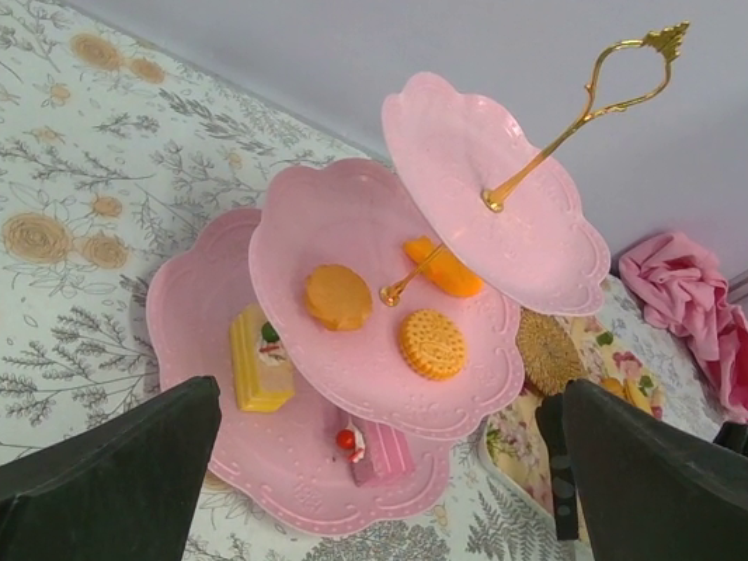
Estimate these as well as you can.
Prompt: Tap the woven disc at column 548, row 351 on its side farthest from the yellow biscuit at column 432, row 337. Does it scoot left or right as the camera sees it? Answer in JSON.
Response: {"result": "left"}

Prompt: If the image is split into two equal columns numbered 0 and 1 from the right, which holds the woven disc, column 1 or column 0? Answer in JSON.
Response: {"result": "column 0"}

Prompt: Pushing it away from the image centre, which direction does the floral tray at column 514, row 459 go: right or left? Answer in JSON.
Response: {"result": "right"}

